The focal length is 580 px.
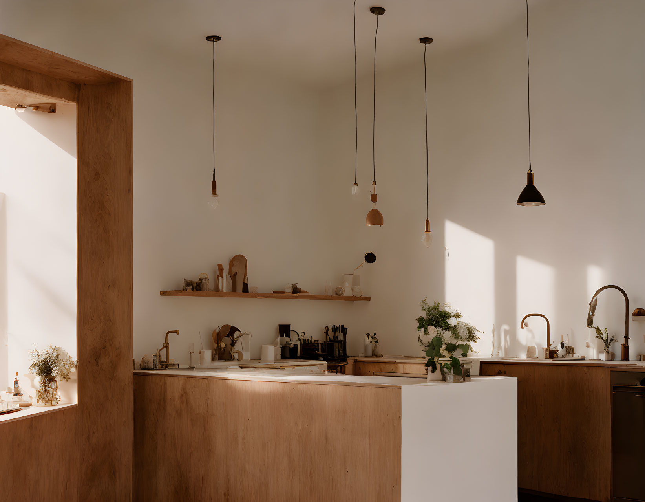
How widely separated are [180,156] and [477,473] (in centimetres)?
392

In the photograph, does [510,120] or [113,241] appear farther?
[510,120]

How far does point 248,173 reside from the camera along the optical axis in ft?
21.4

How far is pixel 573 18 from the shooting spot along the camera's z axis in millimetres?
5762

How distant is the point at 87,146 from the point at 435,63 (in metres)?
4.16

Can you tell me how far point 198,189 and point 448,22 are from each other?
3030mm

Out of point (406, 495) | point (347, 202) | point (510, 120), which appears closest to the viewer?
point (406, 495)

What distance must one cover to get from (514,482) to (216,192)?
3715 millimetres

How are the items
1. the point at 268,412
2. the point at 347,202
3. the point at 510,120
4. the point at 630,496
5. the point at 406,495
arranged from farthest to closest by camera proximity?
the point at 347,202 → the point at 510,120 → the point at 630,496 → the point at 268,412 → the point at 406,495

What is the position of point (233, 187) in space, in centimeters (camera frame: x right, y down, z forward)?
(-97, -69, 633)

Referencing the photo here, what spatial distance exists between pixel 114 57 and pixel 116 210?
1.63 m

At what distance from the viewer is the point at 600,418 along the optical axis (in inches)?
189

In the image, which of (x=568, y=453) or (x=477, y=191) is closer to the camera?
(x=568, y=453)

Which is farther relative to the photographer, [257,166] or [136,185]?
[257,166]

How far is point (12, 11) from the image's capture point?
4.39 meters

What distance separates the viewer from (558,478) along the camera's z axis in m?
5.00

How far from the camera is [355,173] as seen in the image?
288 inches

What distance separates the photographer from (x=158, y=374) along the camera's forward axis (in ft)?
14.5

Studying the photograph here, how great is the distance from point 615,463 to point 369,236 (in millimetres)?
3616

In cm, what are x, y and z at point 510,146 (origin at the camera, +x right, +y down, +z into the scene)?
(199, -111, 616)

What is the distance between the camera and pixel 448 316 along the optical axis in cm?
525

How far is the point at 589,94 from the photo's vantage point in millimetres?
5641

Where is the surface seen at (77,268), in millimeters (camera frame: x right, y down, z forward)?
(-1808, 132, 4289)
